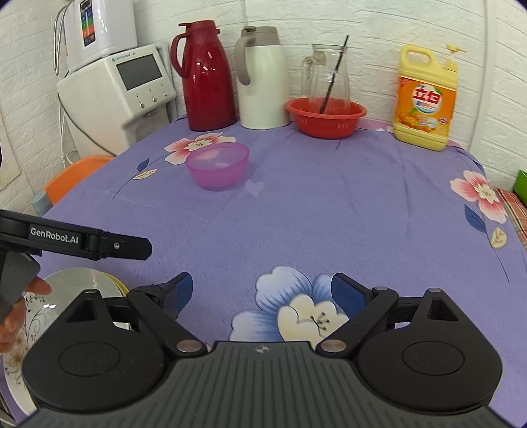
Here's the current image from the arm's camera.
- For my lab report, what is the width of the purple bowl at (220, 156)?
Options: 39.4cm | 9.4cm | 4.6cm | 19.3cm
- 9.4cm
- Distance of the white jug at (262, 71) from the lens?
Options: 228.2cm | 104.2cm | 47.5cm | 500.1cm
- 47.5cm
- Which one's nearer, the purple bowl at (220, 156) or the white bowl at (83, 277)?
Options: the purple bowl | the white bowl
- the white bowl
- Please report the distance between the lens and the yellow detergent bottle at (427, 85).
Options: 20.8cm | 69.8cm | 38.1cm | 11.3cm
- 38.1cm
